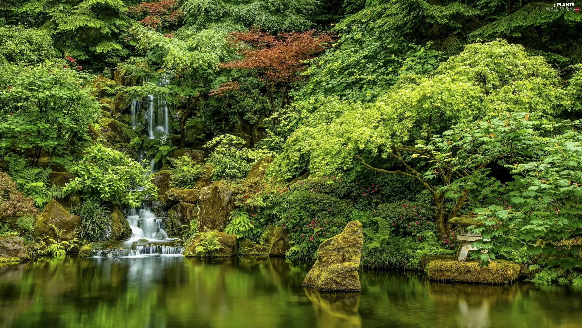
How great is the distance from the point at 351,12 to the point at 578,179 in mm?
19744

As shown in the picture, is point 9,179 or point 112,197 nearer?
point 9,179

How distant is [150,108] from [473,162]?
19242 mm

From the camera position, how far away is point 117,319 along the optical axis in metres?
6.50

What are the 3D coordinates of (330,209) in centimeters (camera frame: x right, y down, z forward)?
(115, 133, 1181)

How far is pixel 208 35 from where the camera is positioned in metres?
19.2

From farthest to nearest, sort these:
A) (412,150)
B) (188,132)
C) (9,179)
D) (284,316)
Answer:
(188,132), (9,179), (412,150), (284,316)

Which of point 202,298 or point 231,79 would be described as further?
point 231,79

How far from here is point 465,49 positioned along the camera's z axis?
11.0 metres

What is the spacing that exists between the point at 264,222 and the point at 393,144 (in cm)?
551

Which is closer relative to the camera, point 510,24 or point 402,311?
point 402,311

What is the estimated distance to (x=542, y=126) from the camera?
5742 mm

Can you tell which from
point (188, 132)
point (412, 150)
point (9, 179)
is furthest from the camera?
point (188, 132)

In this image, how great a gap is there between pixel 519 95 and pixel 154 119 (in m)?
17.5

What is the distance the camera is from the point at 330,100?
13492mm

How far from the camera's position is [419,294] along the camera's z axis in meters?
8.05

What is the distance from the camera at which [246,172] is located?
53.3ft

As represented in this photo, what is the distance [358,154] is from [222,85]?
955 centimetres

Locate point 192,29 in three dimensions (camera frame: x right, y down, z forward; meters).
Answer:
(-5.48, -7.51, 22.55)

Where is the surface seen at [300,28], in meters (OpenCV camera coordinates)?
(0.51, -7.02, 21.05)

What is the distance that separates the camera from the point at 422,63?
13102mm

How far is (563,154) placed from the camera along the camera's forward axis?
14.6ft

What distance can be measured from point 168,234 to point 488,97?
11.5 meters
